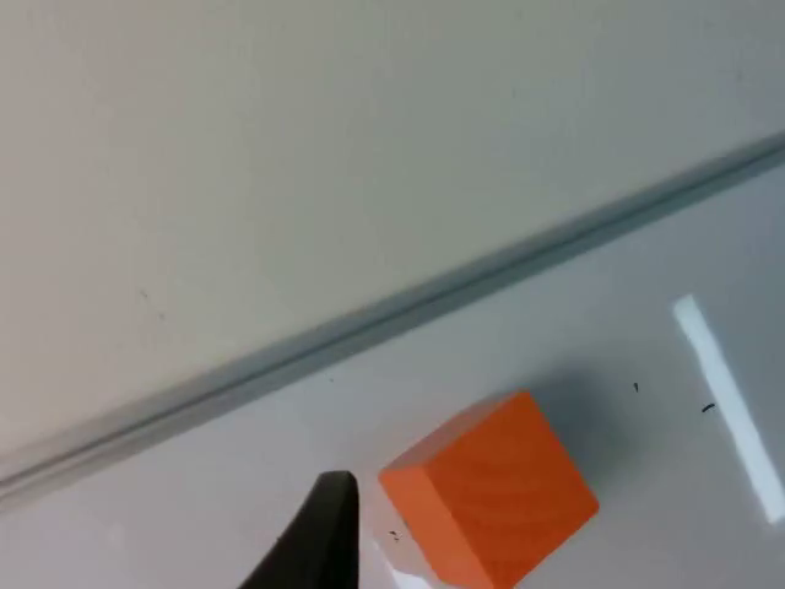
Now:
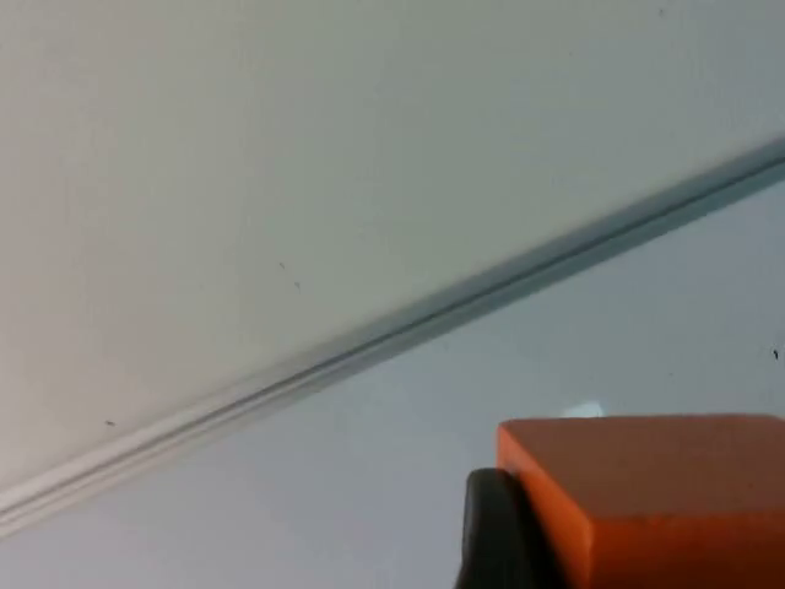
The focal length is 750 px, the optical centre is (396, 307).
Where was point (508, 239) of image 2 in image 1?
[386, 271]
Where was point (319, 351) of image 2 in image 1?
[177, 391]
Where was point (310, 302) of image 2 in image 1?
[167, 334]
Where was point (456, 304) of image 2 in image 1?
[335, 338]
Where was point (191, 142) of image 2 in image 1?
[20, 141]
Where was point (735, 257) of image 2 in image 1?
[595, 297]
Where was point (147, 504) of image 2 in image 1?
out of view
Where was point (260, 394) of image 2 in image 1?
[101, 444]
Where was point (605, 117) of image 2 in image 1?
[474, 156]
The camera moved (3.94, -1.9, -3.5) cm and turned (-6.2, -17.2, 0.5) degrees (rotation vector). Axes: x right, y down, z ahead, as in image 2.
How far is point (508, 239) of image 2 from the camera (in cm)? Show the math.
Same point in image 1: (386, 271)
Lens distortion: small
Corrected for the turn = (386, 271) rotated by (6.2, 17.2, -0.5) degrees = (618, 184)
Shift in x = 618 − 508 = 110 px
Pixels from centre = 618 − 396 = 222 px
Depth = (focal length × move right − pixels from centre × move ahead) ÷ shift = (750 × 3.94 − 222 × (-3.5)) ÷ 110 = (2955 − (-777)) ÷ 110 = 3732 ÷ 110 = 33.9 cm
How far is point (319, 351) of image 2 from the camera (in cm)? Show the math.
Same point in image 1: (177, 391)
Lens distortion: small
Corrected for the turn = (177, 391) rotated by (6.2, 17.2, -0.5) degrees = (409, 308)
Shift in x = 409 − 319 = 90 px
Pixels from centre = 409 − 396 = 13 px
Depth = (focal length × move right − pixels from centre × move ahead) ÷ shift = (750 × 3.94 − 13 × (-3.5)) ÷ 90 = (2955 − (-45.5)) ÷ 90 = 3000.5 ÷ 90 = 33.3 cm
